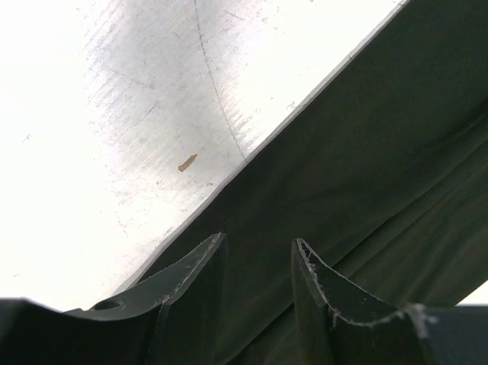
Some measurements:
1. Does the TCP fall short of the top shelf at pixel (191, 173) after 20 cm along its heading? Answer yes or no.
not found
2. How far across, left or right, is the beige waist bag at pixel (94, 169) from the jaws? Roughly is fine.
not visible
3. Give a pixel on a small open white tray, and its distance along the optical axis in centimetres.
can't see any small open white tray
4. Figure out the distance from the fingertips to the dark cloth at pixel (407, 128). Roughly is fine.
11 cm
